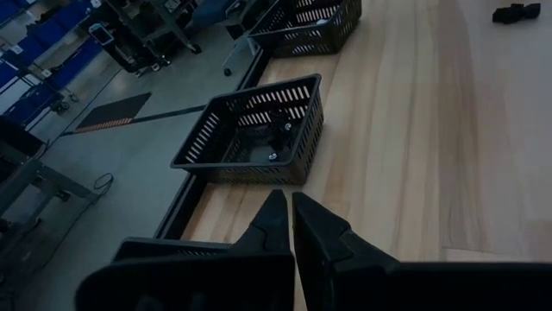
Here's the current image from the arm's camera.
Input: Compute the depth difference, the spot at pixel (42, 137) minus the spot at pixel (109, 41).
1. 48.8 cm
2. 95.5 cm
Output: 2
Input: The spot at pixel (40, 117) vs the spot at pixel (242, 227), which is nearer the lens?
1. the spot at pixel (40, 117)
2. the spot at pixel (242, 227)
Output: 2
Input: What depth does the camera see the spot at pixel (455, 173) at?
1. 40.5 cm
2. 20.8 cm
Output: 2
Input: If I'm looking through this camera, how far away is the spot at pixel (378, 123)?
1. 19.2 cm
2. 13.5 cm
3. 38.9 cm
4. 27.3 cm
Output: 4
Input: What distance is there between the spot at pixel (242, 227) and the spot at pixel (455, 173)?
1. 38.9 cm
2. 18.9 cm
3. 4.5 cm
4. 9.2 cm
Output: 2
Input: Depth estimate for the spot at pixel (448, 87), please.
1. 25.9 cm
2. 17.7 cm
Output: 1
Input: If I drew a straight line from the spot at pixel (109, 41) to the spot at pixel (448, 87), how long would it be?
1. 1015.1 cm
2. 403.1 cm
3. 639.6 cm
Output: 2
